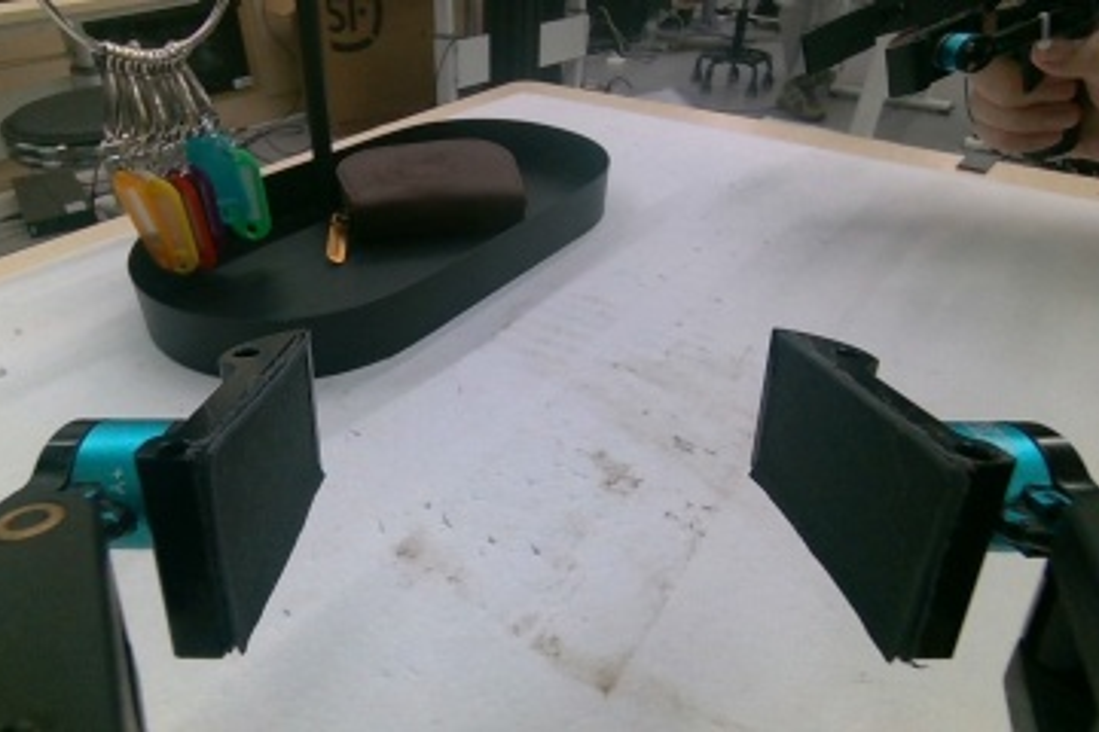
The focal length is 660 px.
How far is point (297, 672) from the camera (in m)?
0.168
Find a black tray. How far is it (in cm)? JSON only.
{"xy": [438, 285], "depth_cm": 29.1}
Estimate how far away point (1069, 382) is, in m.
0.270
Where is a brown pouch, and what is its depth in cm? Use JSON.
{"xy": [441, 187], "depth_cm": 37.0}
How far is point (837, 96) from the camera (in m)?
2.950
